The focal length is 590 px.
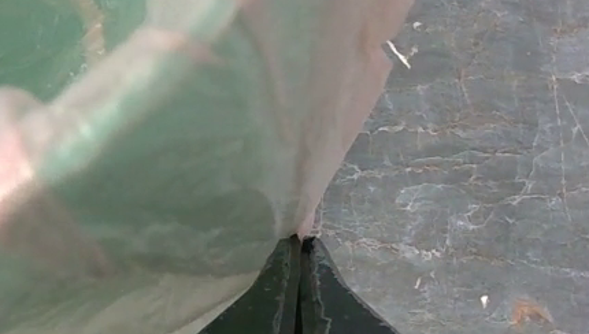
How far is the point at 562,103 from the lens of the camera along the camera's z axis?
299 millimetres

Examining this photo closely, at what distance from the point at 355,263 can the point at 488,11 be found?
14.8 cm

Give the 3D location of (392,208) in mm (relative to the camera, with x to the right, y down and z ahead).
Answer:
(48, 21, 290)

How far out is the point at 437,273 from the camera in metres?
0.284

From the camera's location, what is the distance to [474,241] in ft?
0.941

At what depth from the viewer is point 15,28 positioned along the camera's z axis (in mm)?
267

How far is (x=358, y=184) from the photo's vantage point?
29.2 cm

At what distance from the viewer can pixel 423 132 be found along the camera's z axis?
0.972ft

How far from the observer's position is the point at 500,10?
308mm

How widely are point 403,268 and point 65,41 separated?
0.621ft

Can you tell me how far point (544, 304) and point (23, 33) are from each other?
27.3 cm

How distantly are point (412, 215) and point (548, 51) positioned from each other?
0.368 ft

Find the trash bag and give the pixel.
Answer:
(71, 169)

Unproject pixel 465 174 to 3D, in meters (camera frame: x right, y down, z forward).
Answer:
(0.085, 0.004, 0.293)

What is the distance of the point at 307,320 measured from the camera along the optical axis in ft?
0.305

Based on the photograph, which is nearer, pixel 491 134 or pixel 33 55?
pixel 33 55
